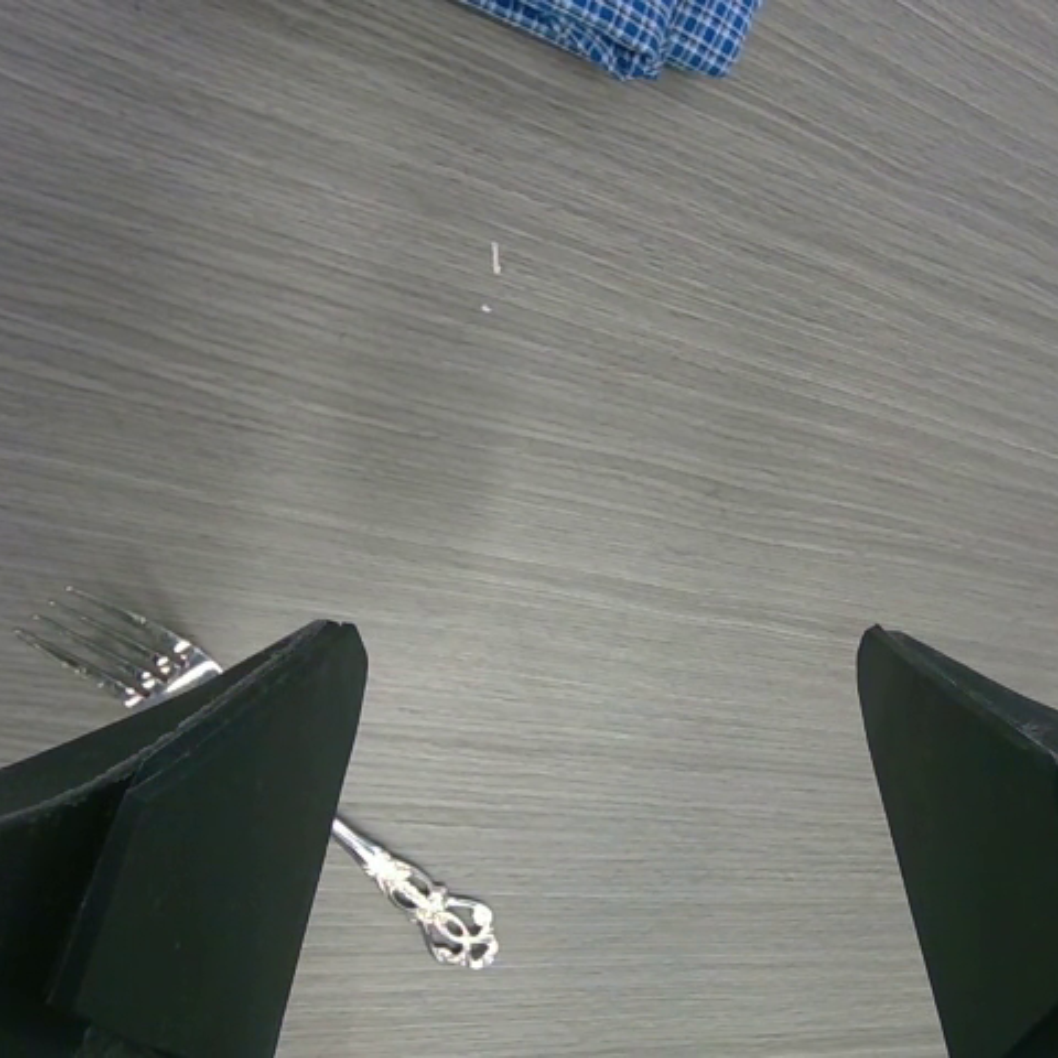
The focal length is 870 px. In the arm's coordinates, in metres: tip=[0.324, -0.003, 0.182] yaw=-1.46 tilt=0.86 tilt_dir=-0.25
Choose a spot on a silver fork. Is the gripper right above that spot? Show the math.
Silver fork: pixel (144, 662)
Where the gripper would land: (430, 544)
Offset right in the picture ~ -0.090 m
Offset up in the picture ~ -0.035 m
Picture right, in the arm's axes = (cos(yaw), sin(yaw)) = (cos(-1.46), sin(-1.46)) = (0.111, -0.994)
Picture up, in the arm's axes = (-sin(yaw), cos(yaw)) = (0.994, 0.111)
Move = offset right * picture right + offset up * picture up = -0.090 * (0.111, -0.994) + (-0.035) * (0.994, 0.111) = (-0.045, 0.086) m
New position = tip + move = (0.324, -0.003) + (-0.045, 0.086) = (0.279, 0.083) m
Distance to move = sqrt((-0.045)**2 + 0.086**2) = 0.097 m
Lined up (within 0.02 m)? 0.097 >= 0.02, so no
